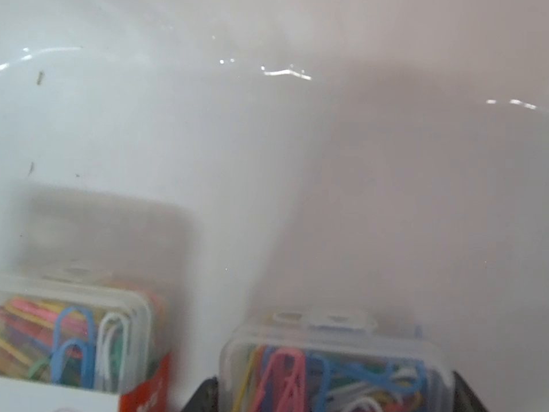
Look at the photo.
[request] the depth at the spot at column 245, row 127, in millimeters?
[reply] 111 mm or so.
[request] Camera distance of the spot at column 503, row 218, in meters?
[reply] That's 0.100 m.
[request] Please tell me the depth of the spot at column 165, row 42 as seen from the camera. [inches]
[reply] I'd say 4.3 in.
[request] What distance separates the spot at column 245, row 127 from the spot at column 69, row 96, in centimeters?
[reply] My estimate is 5.1 cm.
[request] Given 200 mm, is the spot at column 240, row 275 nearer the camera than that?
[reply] Yes.
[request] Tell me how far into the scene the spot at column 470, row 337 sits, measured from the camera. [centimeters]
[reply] Approximately 10.5 cm.
